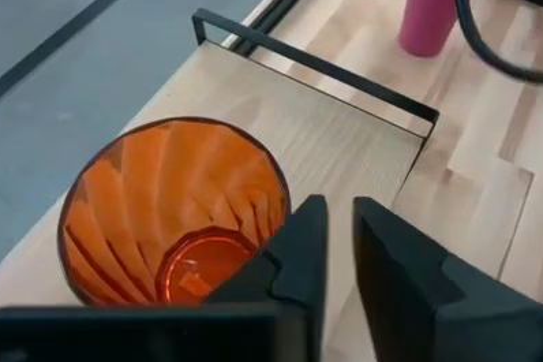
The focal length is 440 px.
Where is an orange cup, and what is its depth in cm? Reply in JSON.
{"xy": [176, 206], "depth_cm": 24.0}
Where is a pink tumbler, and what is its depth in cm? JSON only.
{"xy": [430, 10], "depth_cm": 50.7}
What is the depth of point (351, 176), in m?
0.31
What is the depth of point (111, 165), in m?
0.19
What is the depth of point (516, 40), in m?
0.59
